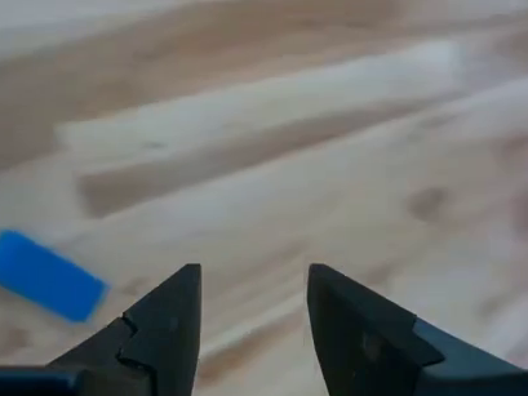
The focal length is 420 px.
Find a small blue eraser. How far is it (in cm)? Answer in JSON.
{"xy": [40, 276], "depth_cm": 18.2}
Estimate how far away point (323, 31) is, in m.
0.250
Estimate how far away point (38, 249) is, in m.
0.182
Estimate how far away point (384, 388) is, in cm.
6.8
